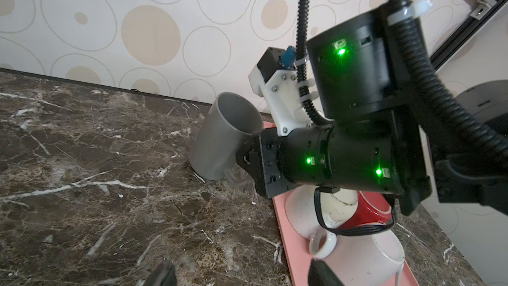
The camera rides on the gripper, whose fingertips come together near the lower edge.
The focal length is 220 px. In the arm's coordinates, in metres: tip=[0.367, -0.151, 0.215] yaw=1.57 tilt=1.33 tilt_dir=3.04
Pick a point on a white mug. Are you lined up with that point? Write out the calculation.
White mug: pixel (364, 259)
Spot straight below the gripper: below the picture
Gap right in the picture ≈ 0.229 m
Gap up in the picture ≈ 0.089 m
Picture right, in the arm's axes = (cos(yaw), sin(yaw)) = (cos(1.57), sin(1.57)) = (0.001, 1.000)
Picture up, in the arm's axes = (-sin(yaw), cos(yaw)) = (-1.000, 0.001)
Move = gap right × picture right + gap up × picture up = 0.229 × (0.001, 1.000) + 0.089 × (-1.000, 0.001) = (-0.089, 0.229) m
Target = tip + move = (0.367, -0.151) + (-0.089, 0.229) = (0.278, 0.078) m
Distance to move = √((-0.089)² + 0.229²) = 0.246 m
Lined up (within 0.02 m)? 0.246 ≥ 0.02, so no
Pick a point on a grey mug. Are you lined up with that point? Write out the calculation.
Grey mug: pixel (226, 136)
Spot straight below the gripper: below the picture
Gap right in the picture ≈ 0.018 m
Gap up in the picture ≈ 0.198 m
Picture right, in the arm's axes = (cos(yaw), sin(yaw)) = (cos(1.57), sin(1.57)) = (0.001, 1.000)
Picture up, in the arm's axes = (-sin(yaw), cos(yaw)) = (-1.000, 0.001)
Move = gap right × picture right + gap up × picture up = 0.018 × (0.001, 1.000) + 0.198 × (-1.000, 0.001) = (-0.198, 0.018) m
Target = tip + move = (0.367, -0.151) + (-0.198, 0.018) = (0.169, -0.133) m
Distance to move = √((-0.198)² + 0.018²) = 0.199 m
Lined up (within 0.02 m)? 0.199 ≥ 0.02, so no
